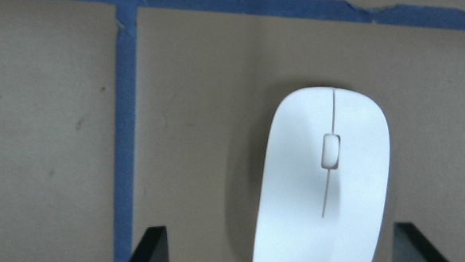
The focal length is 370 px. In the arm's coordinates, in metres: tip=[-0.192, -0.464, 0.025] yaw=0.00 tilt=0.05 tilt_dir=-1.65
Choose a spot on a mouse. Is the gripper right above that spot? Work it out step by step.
Mouse: pixel (325, 187)
Spot straight below the gripper: (275, 216)
Offset right in the picture: about 0.024 m
Offset up in the picture: about 0.014 m
Picture right, in the arm's axes = (cos(yaw), sin(yaw)) = (cos(0.00), sin(0.00)) = (1.000, 0.000)
Picture up, in the arm's axes = (-sin(yaw), cos(yaw)) = (0.000, 1.000)
Move = offset right * picture right + offset up * picture up = 0.024 * (1.000, 0.000) + 0.014 * (0.000, 1.000) = (0.024, 0.014) m
Target = tip + move = (-0.192, -0.464) + (0.024, 0.014) = (-0.168, -0.450) m
Length of the move = sqrt(0.024^2 + 0.014^2) = 0.028 m
Lined up (within 0.02 m)? 0.028 >= 0.02, so no
